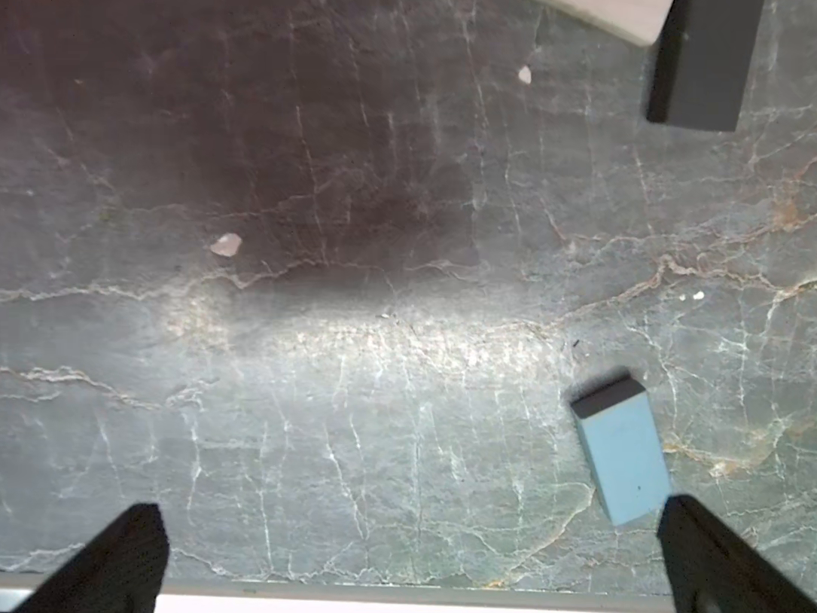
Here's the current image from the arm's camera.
<question>To remove the blue-grey rectangular rubber eraser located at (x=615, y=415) from the shot by discarding one half, left or right, which half goes?</question>
<answer>Right.</answer>
<question>Poking the blue-grey rectangular rubber eraser so it moves toward the image's vertical centre line: left or right side?</question>
<answer>Right.</answer>
